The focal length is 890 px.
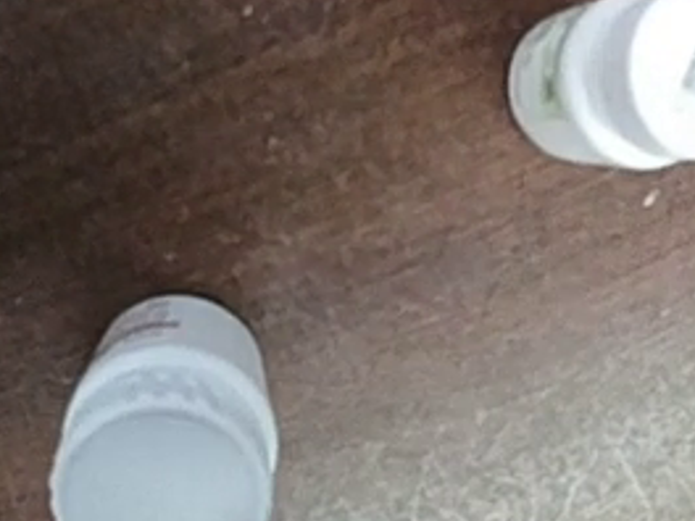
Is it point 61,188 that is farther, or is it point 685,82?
point 61,188

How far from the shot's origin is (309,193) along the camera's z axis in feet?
0.546

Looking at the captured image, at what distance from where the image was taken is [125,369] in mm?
124

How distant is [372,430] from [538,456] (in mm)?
36

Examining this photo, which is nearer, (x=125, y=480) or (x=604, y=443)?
(x=125, y=480)

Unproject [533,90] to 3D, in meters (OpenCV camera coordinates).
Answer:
(0.033, -0.029, 0.154)

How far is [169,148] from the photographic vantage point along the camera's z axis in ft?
0.530

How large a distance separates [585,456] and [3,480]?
120 mm

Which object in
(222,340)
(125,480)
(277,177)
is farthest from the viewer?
(277,177)

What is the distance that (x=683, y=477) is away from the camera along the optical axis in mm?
188

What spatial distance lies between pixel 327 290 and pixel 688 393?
0.274ft

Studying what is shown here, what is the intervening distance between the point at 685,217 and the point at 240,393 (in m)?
0.104

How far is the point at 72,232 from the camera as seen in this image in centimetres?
16.1

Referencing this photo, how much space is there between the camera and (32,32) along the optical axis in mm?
154

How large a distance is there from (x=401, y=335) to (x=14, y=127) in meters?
0.084

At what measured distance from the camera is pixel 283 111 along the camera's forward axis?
16.3 cm

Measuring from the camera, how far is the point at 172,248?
0.539 feet

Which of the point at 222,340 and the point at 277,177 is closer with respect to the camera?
the point at 222,340

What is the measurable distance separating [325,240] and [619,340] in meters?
0.066

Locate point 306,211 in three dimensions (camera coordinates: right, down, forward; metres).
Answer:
(-0.008, -0.009, 0.167)

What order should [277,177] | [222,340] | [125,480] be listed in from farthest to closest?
[277,177] > [222,340] > [125,480]

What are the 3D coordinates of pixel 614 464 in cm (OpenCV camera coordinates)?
(5.8, 4.4, 18.4)

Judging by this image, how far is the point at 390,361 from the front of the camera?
174 mm
